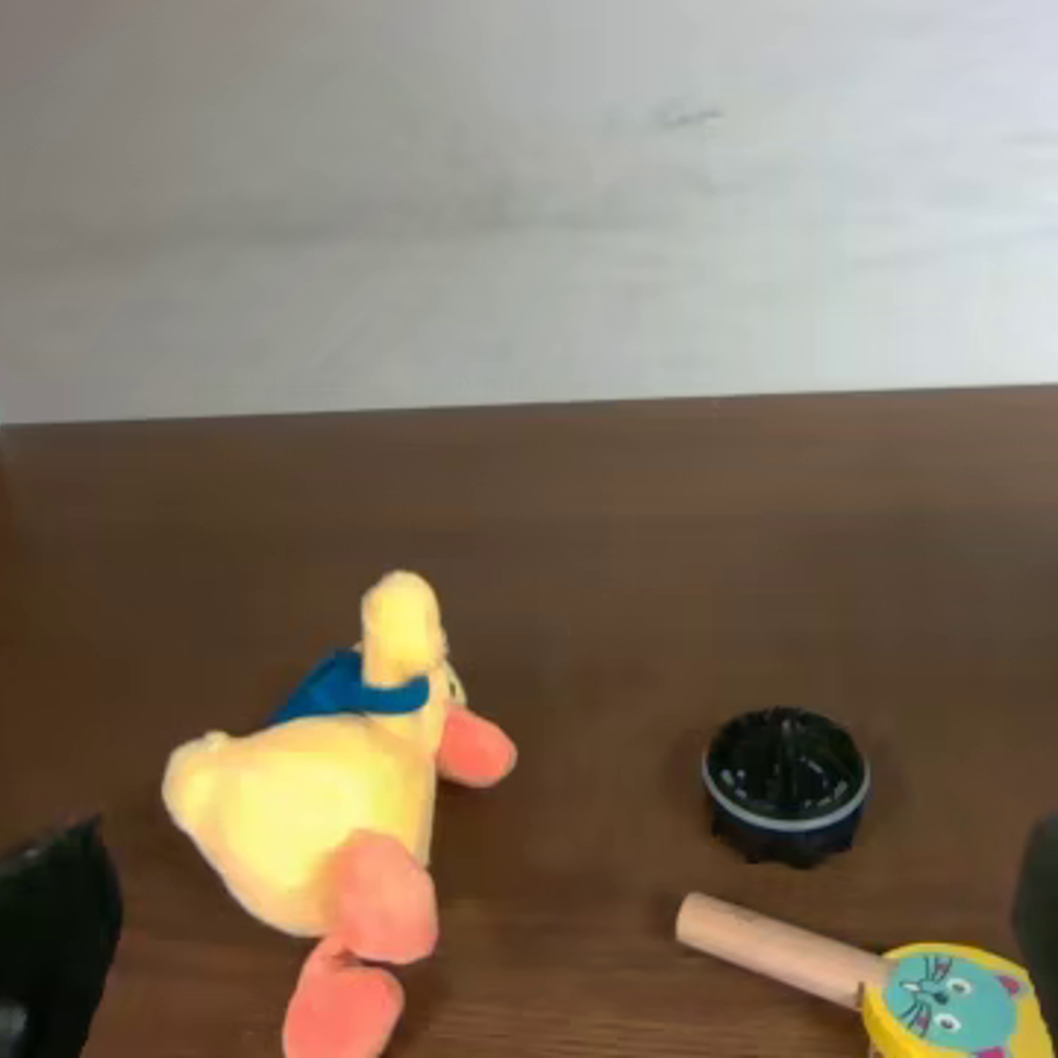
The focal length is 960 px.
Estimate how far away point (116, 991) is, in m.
0.285
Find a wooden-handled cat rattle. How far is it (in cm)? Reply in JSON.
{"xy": [938, 997], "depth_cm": 23.9}
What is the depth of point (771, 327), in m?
0.594
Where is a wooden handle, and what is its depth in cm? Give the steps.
Pixel: (794, 956)
Edges: (680, 917), (880, 987)
Size in pixels = √((880 - 680)² + (987 - 917)²) = 212 px
Physical size ≈ 5.7 cm
Distance from the camera = focal length · physical size / size in pixels = 960 · 5.7 / 212 = 25.8 cm
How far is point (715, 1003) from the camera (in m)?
0.263
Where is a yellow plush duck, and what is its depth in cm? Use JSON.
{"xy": [298, 797], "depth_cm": 26.7}
